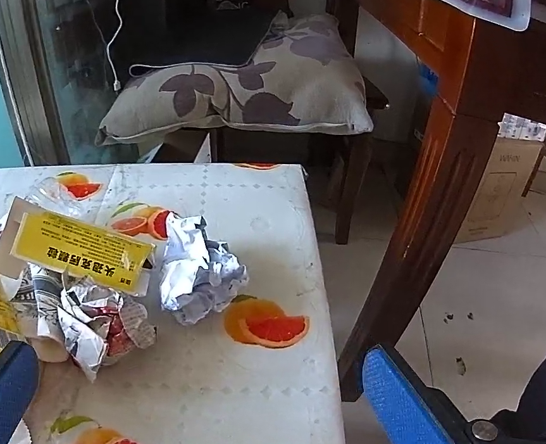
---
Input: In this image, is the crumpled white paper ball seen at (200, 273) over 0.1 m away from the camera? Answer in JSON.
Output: {"value": true}
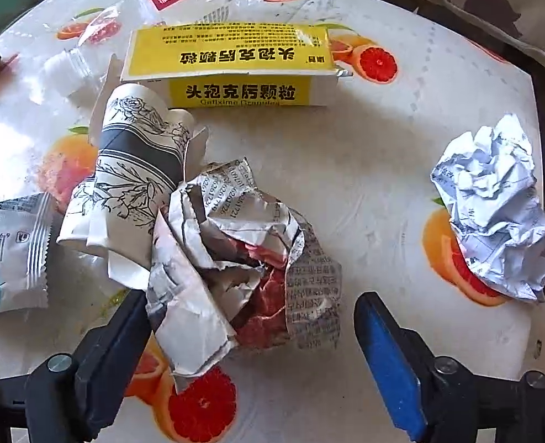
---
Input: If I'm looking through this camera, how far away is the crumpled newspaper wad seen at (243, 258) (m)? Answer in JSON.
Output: {"value_m": 0.107}
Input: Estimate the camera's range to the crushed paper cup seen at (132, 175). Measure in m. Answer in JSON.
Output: {"value_m": 0.124}
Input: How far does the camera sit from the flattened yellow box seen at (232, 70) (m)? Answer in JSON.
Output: {"value_m": 0.154}
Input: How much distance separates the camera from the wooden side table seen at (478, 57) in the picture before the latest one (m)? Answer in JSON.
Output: {"value_m": 0.300}
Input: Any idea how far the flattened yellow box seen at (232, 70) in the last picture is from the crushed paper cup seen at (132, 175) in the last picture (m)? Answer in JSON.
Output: {"value_m": 0.072}
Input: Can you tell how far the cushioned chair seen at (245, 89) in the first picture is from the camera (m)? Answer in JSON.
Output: {"value_m": 0.672}
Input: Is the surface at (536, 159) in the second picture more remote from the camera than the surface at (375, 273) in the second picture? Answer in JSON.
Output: {"value": true}
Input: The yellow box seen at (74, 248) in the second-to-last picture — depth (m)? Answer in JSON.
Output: {"value_m": 0.288}
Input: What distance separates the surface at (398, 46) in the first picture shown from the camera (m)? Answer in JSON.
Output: {"value_m": 1.131}
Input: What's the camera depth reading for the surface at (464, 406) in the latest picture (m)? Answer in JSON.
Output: {"value_m": 0.060}
